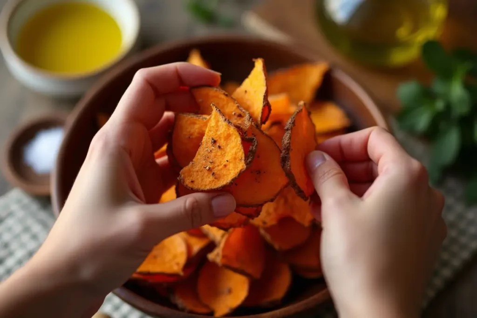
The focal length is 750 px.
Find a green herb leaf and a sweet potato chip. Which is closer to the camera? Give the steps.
Green herb leaf: pixel (446, 147), depth: about 66.7 cm
Sweet potato chip: pixel (298, 151), depth: about 51.6 cm
Depths: 51.6 < 66.7
Closer: sweet potato chip
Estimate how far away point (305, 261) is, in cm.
57.7
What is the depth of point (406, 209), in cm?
48.7
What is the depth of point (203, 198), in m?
0.474
